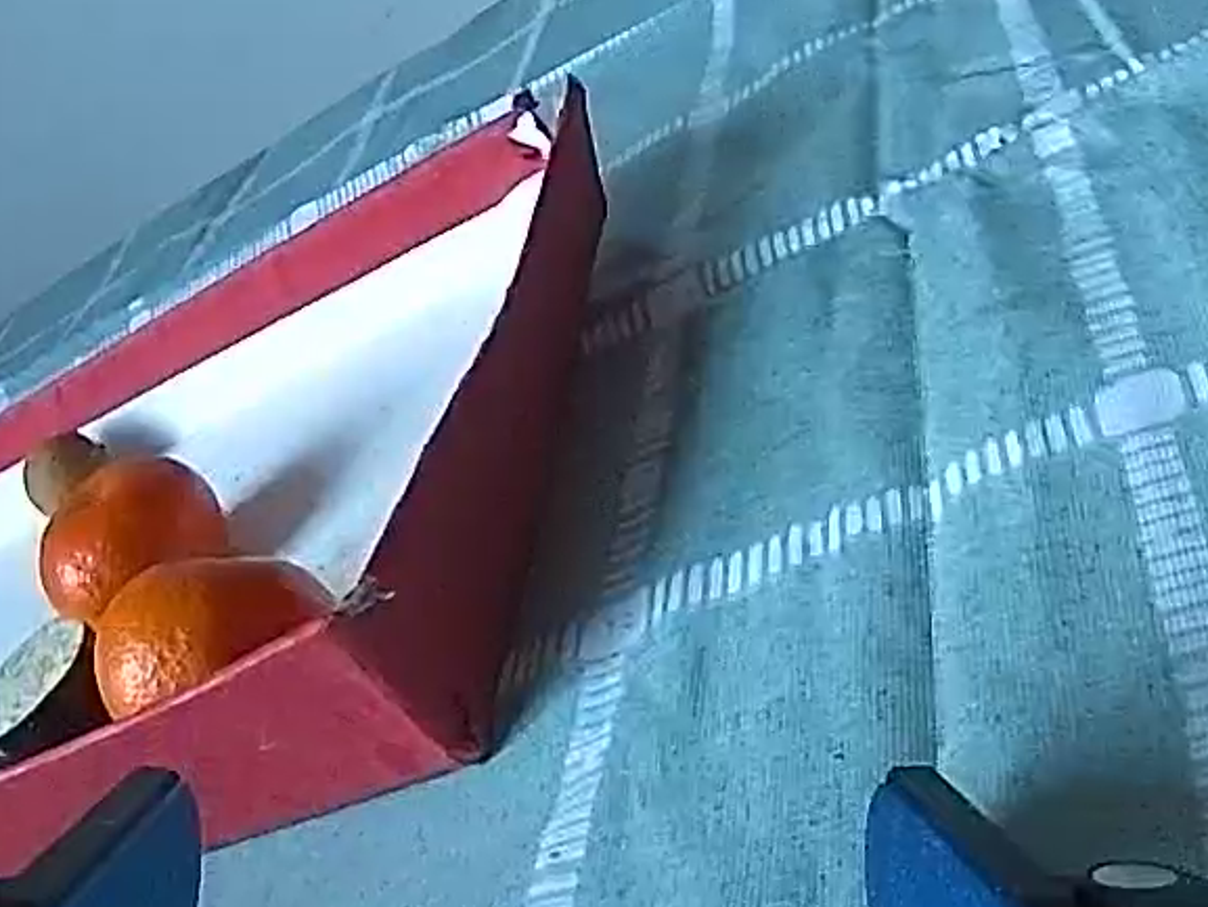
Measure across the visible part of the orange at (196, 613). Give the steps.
Real span ≈ 3.8 cm
Edges: (97, 670), (288, 562)
Span in pixels = √((288 − 97)² + (670 − 562)²) = 219 px
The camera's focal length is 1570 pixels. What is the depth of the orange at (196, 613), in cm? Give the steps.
Distance from the camera = focal length × real span ÷ span in pixels = 1570 × 3.8 ÷ 219 = 27.2 cm
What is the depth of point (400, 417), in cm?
36.1
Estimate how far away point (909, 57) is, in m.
0.364
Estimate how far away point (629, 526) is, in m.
0.269
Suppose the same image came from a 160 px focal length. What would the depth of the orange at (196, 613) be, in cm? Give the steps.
Distance from the camera = focal length × real span ÷ span in pixels = 160 × 3.8 ÷ 219 = 2.8 cm
